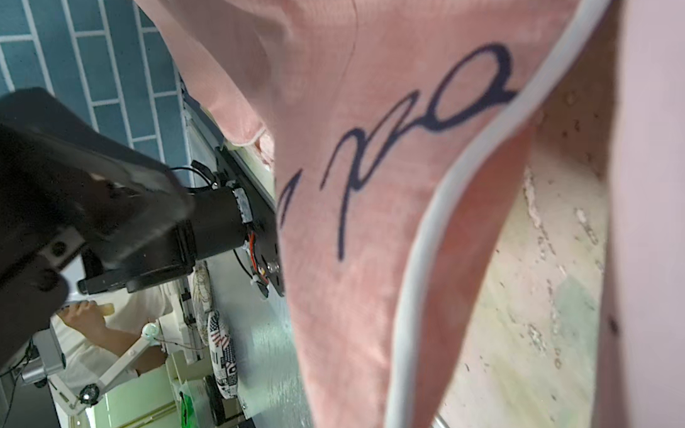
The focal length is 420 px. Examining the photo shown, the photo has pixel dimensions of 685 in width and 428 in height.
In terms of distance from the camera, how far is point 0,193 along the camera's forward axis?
14.9 centimetres

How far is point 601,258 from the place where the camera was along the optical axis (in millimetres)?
131

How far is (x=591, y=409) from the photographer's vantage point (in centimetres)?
15.1

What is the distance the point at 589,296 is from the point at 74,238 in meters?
0.189

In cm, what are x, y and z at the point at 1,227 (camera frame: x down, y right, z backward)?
(0.4, -11.8, -14.9)

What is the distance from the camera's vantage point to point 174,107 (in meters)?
0.663

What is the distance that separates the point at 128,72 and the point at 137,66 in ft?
0.051

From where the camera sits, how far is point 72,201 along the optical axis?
158 millimetres

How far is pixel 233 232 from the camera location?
1.454 ft

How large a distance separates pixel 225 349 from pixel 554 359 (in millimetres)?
679

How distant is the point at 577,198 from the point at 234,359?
0.730 m

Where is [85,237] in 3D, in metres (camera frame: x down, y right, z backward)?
(0.008, -0.102, -0.172)

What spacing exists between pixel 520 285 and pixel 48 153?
0.171 m

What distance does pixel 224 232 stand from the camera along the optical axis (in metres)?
0.438

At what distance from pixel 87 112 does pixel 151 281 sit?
334mm

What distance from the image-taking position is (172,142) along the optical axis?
691 millimetres

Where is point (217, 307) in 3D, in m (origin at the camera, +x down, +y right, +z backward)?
(0.161, -0.238, -0.831)

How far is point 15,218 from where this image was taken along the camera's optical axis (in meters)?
0.153
